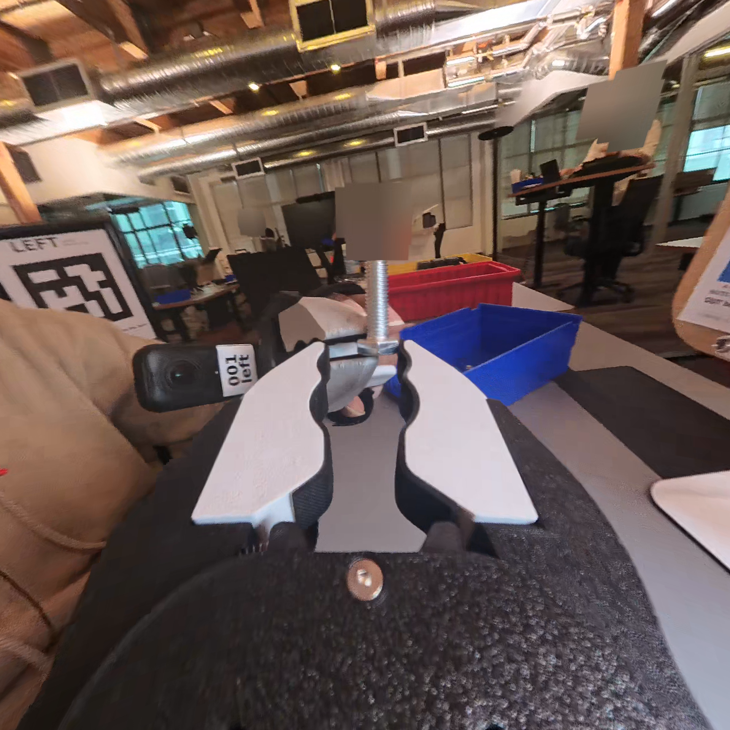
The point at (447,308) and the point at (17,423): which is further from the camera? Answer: The point at (447,308)
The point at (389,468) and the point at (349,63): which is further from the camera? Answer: The point at (349,63)
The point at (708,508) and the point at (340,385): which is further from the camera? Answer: The point at (708,508)
